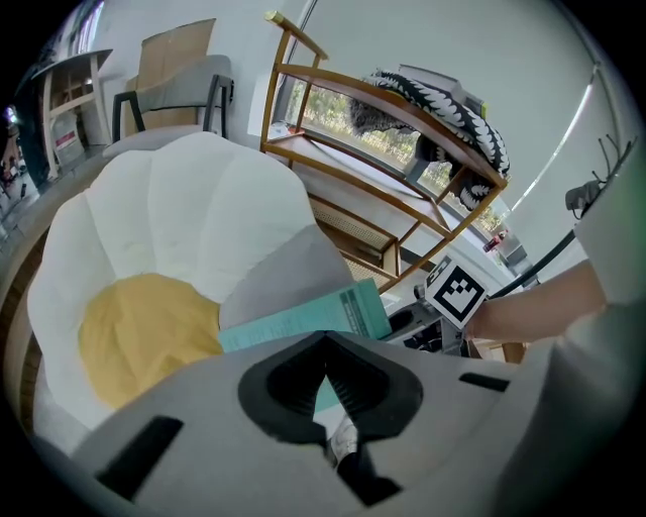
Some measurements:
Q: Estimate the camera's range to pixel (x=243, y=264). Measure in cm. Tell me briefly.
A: The distance between the lens and pixel (x=243, y=264) is 30.4 cm.
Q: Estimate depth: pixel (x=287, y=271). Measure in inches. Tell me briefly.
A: From the lens, pixel (x=287, y=271) is about 10.8 in away.
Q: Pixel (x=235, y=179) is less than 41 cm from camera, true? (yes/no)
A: Yes
